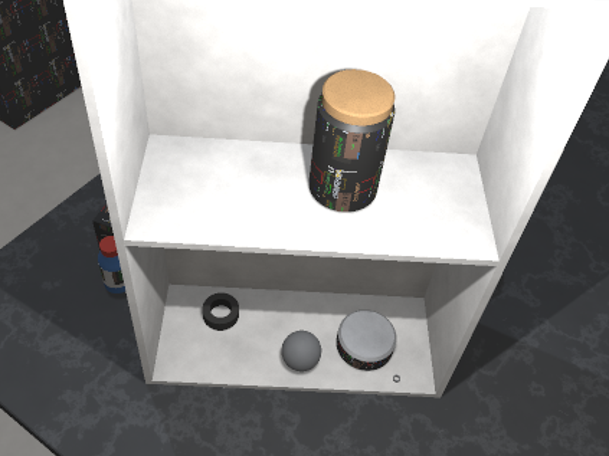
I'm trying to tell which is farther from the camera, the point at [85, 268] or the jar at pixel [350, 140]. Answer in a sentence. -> It would be the point at [85, 268].
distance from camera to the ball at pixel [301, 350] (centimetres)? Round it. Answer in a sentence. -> The camera is 95 cm from the ball at pixel [301, 350].
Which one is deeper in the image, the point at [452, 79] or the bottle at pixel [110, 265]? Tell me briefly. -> The bottle at pixel [110, 265].
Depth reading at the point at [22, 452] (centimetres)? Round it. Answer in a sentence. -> I'd estimate 155 cm.
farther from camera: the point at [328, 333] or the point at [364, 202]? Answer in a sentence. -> I think the point at [328, 333].
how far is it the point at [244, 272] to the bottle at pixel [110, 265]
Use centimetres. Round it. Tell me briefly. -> Approximately 20 cm.
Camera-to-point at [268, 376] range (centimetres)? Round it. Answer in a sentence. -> Its depth is about 99 cm.
